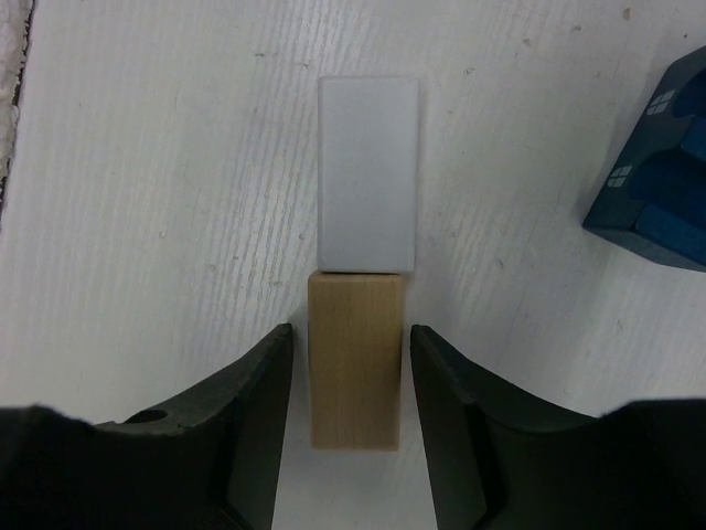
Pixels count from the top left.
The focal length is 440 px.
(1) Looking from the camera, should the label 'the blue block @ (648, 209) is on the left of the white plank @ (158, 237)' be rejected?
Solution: yes
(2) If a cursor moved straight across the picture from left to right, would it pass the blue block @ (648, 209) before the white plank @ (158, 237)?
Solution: no
